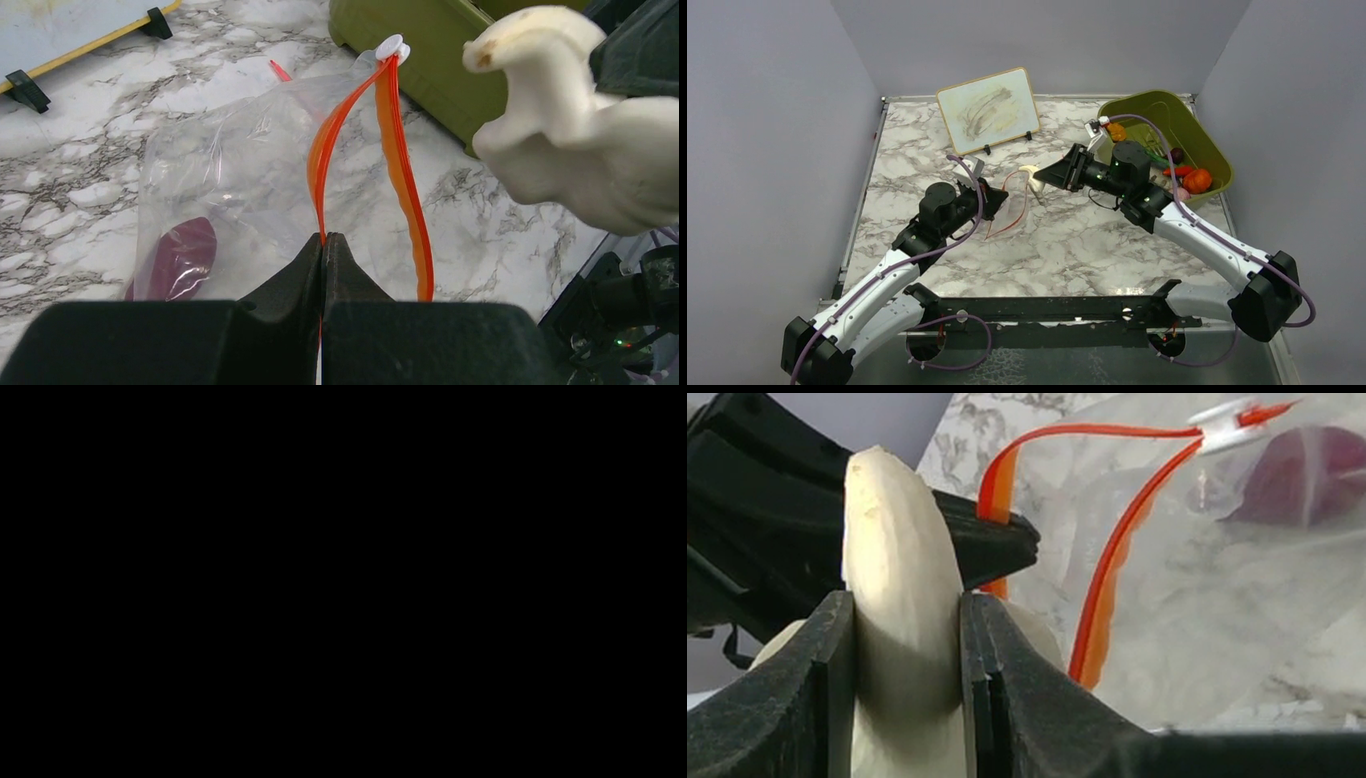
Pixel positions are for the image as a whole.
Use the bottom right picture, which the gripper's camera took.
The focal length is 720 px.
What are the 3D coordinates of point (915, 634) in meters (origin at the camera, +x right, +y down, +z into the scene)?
(-0.022, 0.009, 0.138)

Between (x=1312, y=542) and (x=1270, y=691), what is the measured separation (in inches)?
3.14

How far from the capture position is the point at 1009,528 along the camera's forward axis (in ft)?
0.80

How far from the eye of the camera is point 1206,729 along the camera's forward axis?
42.1 cm

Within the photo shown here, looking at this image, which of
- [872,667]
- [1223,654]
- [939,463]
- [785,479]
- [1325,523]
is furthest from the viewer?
[939,463]

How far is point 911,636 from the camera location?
0.452 feet

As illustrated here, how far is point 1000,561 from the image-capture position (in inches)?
9.70

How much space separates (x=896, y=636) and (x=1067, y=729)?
2.51 inches

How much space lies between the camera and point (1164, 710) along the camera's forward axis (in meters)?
0.44

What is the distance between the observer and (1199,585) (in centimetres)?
44.2

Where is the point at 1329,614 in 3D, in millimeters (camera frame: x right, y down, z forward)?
(150, 13, 380)

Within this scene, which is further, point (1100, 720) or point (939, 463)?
point (939, 463)

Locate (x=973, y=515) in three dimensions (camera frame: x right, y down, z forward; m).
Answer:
(-0.019, -0.024, 0.244)

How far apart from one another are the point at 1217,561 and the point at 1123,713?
0.366ft

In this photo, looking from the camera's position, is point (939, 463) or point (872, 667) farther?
point (939, 463)

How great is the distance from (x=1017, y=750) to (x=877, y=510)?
8.8 centimetres

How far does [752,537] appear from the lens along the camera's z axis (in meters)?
0.23

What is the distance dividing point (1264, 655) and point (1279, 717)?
0.03m

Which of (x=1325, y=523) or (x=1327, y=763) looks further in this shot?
(x=1325, y=523)

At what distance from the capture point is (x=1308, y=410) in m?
0.39

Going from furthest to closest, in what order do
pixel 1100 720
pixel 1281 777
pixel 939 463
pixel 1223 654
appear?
pixel 939 463, pixel 1223 654, pixel 1100 720, pixel 1281 777

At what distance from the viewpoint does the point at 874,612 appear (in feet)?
0.45

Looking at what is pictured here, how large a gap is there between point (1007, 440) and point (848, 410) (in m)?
0.19
